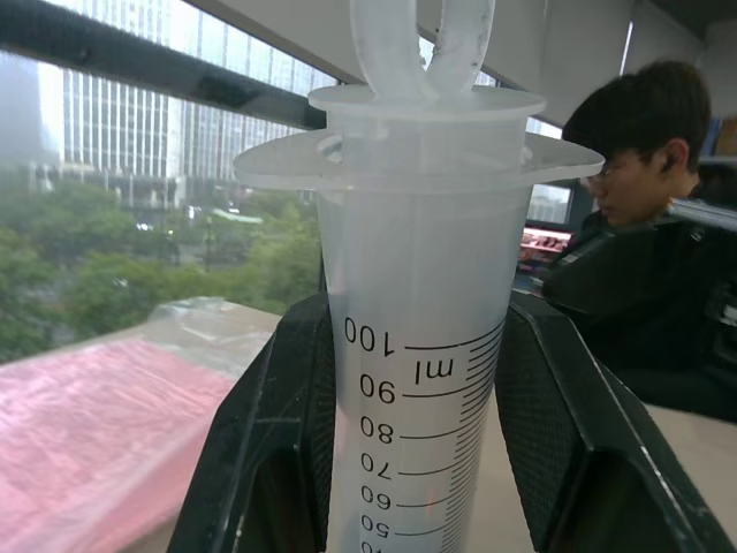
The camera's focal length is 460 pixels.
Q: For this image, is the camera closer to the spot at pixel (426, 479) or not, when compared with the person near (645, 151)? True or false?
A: true
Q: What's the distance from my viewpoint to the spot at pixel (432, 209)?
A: 0.065 m
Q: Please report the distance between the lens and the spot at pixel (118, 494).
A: 0.261 m
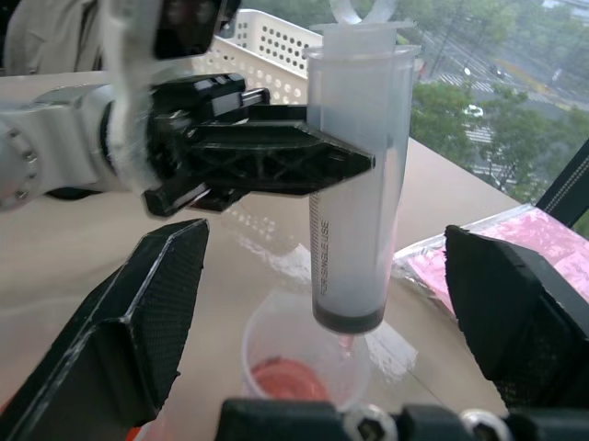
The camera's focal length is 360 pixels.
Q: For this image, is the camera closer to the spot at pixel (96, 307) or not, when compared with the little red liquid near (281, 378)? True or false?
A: true
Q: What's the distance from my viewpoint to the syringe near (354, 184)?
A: 0.156 m
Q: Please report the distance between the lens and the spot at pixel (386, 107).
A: 0.145 m
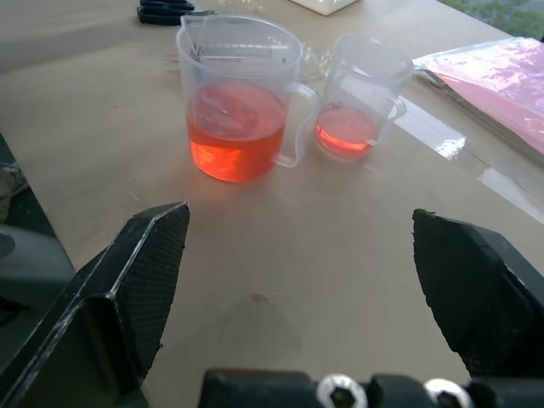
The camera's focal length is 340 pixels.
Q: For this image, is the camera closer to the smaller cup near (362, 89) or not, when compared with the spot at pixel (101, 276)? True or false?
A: false
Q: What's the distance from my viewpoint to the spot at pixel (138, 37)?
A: 0.421 m
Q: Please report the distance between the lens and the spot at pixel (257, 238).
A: 0.256 m
